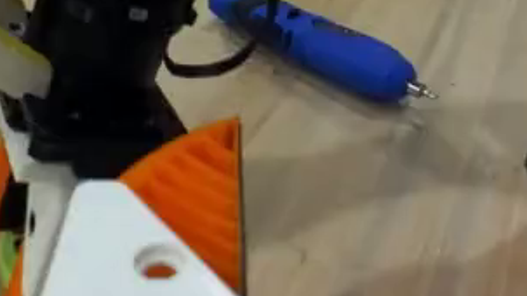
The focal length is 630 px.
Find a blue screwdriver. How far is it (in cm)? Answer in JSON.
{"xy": [333, 49], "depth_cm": 50.6}
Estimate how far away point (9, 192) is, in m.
0.300
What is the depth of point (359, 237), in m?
0.388
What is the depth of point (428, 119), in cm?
49.8
